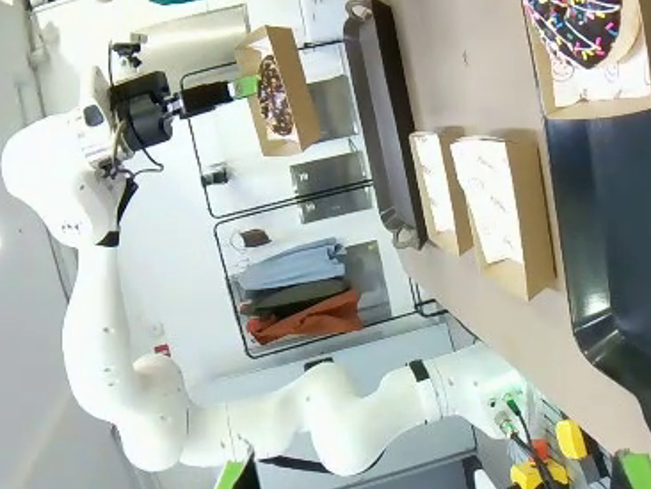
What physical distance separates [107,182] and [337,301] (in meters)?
3.746

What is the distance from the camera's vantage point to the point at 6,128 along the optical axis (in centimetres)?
371.4

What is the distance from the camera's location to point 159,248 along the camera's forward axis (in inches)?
174.13

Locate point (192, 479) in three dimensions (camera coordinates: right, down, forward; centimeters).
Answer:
(-105.2, 175.5, 463.8)

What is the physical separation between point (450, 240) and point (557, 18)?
47.1cm

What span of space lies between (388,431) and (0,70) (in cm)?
375.5

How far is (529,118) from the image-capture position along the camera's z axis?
51.4 cm

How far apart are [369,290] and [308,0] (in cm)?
205.4

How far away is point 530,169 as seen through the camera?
1.702 ft

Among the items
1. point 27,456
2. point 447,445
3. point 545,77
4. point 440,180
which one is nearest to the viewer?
point 545,77

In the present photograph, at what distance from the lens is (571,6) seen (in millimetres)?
325

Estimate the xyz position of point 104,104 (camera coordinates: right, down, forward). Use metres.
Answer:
(-0.245, -0.154, 0.672)

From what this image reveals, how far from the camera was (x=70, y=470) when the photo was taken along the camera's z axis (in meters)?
3.409

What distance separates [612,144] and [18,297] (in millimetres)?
3615

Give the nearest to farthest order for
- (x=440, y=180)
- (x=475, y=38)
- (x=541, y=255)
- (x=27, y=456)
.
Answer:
(x=541, y=255)
(x=475, y=38)
(x=440, y=180)
(x=27, y=456)

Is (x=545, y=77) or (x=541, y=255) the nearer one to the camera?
(x=545, y=77)

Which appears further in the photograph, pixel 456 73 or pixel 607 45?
pixel 456 73

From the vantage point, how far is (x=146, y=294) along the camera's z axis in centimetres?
444.6

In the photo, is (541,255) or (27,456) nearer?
(541,255)

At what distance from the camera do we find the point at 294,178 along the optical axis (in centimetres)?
437.7

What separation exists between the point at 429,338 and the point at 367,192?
110.9 centimetres

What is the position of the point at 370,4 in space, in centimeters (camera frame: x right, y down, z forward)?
(5.7, -34.8, 89.2)

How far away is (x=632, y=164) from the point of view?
36.8cm
